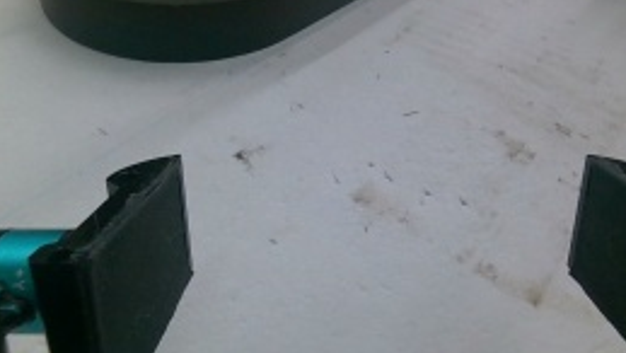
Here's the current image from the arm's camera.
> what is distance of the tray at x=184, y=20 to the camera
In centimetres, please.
23.7 cm or so.
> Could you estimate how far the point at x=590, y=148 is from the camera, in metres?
Its depth is about 0.230 m.
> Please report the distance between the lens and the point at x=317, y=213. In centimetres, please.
The camera is 18.9 cm from the point at x=317, y=213.
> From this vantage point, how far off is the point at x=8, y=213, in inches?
The point at x=8, y=213 sits about 7.0 in away.
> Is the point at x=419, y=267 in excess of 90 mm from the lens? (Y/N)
Y
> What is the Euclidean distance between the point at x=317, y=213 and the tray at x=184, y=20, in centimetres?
Just about 11.3 cm.
